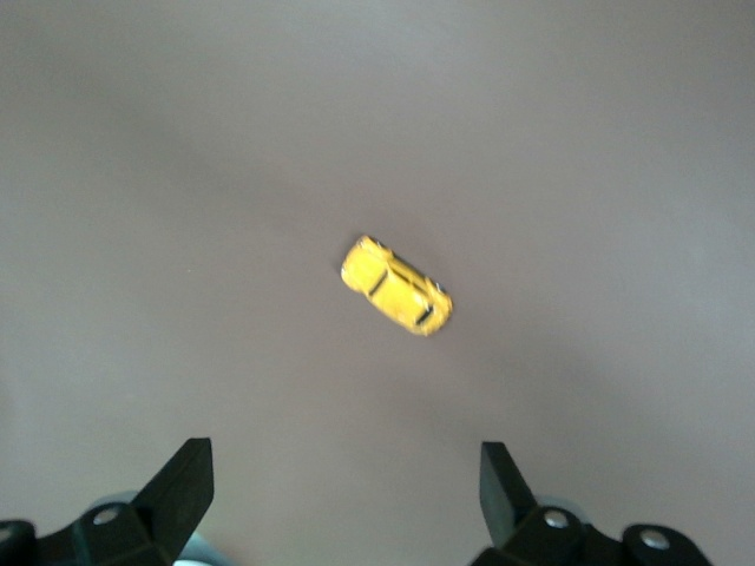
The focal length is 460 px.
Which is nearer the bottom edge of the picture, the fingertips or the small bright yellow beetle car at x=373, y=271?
the fingertips
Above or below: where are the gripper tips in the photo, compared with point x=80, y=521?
above
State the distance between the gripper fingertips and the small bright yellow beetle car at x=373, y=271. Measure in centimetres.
24.8
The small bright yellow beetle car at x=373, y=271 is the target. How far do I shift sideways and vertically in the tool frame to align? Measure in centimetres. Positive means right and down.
0.7, -4.3
